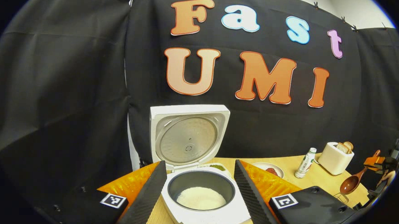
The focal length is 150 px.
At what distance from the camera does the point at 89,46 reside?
467 millimetres

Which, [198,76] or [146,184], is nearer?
[146,184]

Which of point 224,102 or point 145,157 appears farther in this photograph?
point 145,157

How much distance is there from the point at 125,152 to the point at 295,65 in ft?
4.204

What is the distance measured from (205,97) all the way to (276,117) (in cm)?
45.6

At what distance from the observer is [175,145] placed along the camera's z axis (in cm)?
39.7

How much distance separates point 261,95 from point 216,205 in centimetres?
66.7

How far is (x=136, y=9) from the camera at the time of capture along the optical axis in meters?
0.649

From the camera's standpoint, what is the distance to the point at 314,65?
2.153ft

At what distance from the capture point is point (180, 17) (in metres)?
0.672

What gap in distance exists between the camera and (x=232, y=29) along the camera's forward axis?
0.671 m

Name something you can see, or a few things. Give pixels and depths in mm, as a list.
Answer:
- open rice cooker (200, 193): 449 mm

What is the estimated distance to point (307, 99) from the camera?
2.401 ft

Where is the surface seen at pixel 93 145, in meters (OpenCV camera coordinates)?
(-0.543, 0.206, 0.580)

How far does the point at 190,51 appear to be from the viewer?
73.5 centimetres

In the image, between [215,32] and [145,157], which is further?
[145,157]

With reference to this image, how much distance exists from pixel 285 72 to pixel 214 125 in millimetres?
612

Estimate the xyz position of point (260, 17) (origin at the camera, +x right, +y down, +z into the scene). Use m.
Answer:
(0.362, -0.633, 0.623)
